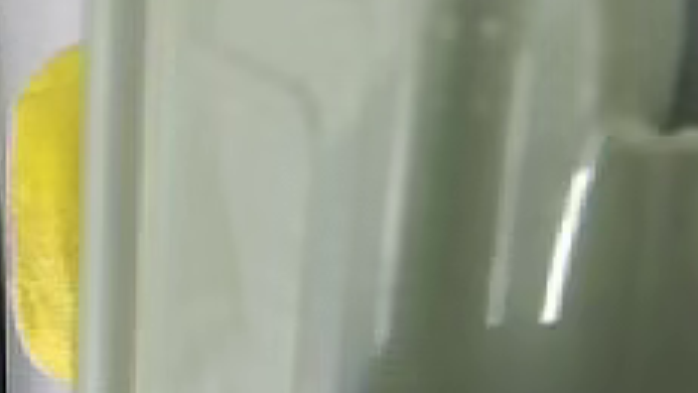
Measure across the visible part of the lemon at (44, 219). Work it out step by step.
Actual size ≈ 5.6 cm
Opposite edges: (42, 369), (48, 58)
Size in the image = √((48 − 42)² + (369 − 58)²) = 311 px
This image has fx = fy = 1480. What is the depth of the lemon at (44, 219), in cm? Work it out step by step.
Distance from the camera = focal length × actual size / size in the image = 1480 × 5.6 / 311 = 26.6 cm
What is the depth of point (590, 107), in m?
0.087
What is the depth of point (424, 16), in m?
0.090
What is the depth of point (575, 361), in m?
0.092
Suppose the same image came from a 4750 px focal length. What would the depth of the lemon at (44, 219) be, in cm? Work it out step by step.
Distance from the camera = focal length × actual size / size in the image = 4750 × 5.6 / 311 = 85.5 cm
